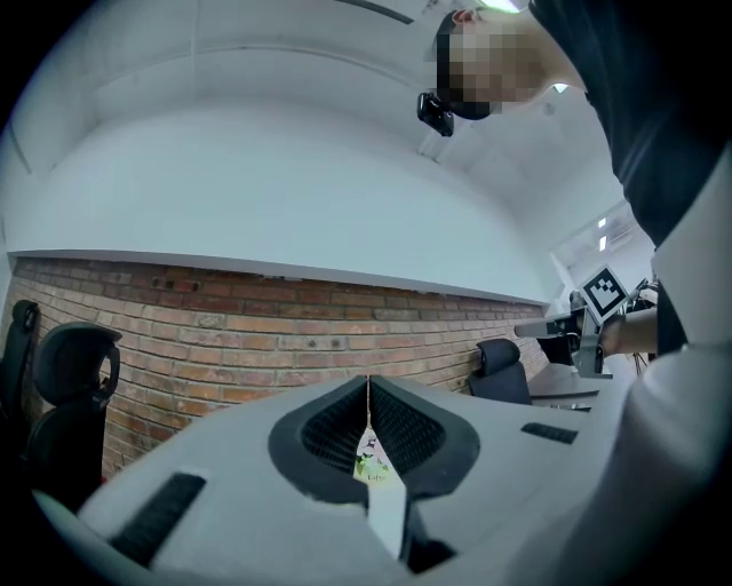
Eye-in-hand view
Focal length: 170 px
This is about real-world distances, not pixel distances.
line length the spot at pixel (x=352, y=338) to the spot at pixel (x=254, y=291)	407 mm.
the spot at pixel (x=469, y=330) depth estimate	919 mm.
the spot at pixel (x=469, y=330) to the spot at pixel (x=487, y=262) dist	488 mm.
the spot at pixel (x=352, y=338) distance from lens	646 mm.
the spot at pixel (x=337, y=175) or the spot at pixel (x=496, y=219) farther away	The spot at pixel (x=496, y=219).
